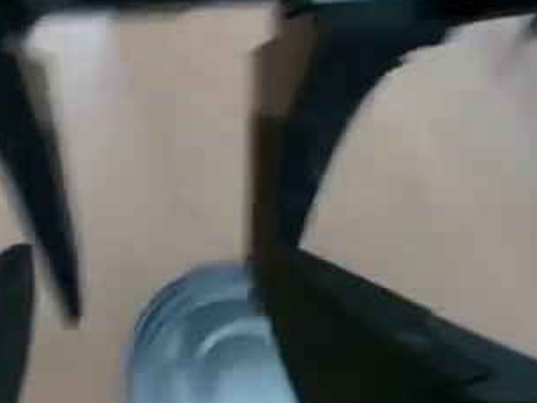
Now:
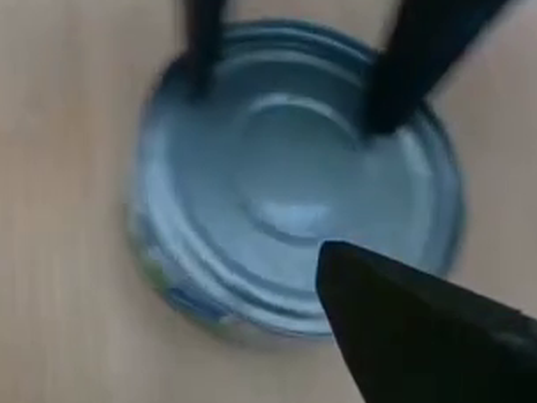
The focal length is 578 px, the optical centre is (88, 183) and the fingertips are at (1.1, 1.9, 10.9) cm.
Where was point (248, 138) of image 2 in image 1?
[204, 381]
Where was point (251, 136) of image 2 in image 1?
[205, 379]
